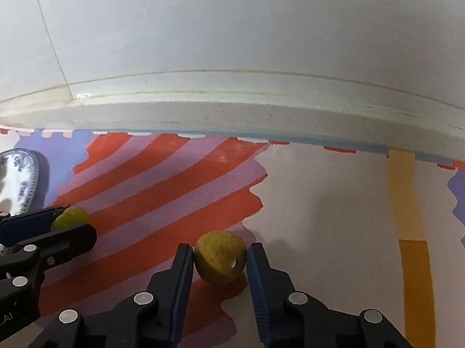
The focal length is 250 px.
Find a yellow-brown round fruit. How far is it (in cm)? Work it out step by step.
Pixel: (219, 263)
Edge pixels: (220, 229), (220, 285)
Size in pixels = 285 - 229 = 56 px
Real size ≈ 2.8 cm
Distance = focal length · real size / size in pixels = 250 · 2.8 / 56 = 12.5 cm
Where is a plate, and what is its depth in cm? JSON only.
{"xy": [24, 170], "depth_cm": 21.6}
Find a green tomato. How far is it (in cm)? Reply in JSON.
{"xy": [73, 216], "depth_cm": 13.8}
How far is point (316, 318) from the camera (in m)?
0.07
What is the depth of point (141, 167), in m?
0.21
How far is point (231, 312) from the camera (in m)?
0.12
